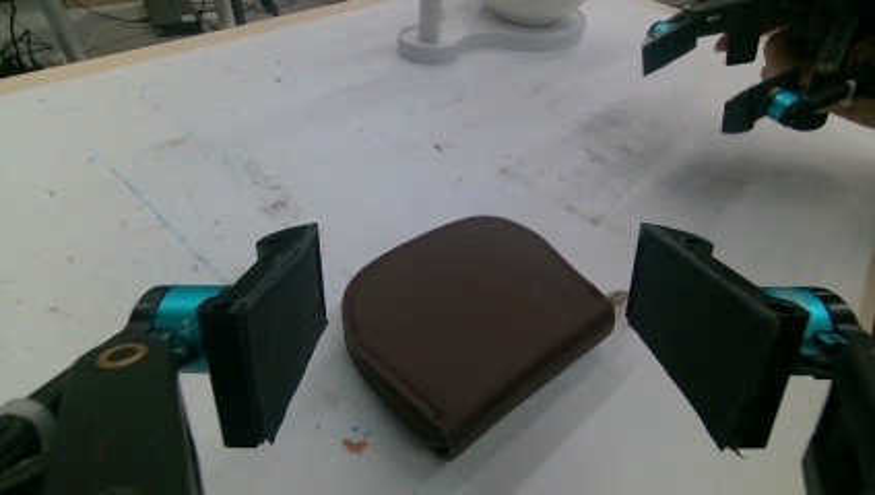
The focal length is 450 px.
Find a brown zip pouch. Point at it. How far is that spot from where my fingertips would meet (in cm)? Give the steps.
Where the fingertips would meet: at (475, 277), depth ≈ 11.4 cm
Brown zip pouch: at (475, 314), depth ≈ 18.6 cm
Ahead = object depth - fingertip depth = 18.6 - 11.4 = 7.2 cm
Right of the fingertips ≈ 0.6 cm
Down from the fingertips ≈ 2.0 cm
Straight-line distance = √(ahead² + right² + down²) = √(7.2² + 0.6² + 2.0²) = 7.5 cm
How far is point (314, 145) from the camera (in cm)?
30.9
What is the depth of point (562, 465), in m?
0.17
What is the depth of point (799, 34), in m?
0.28
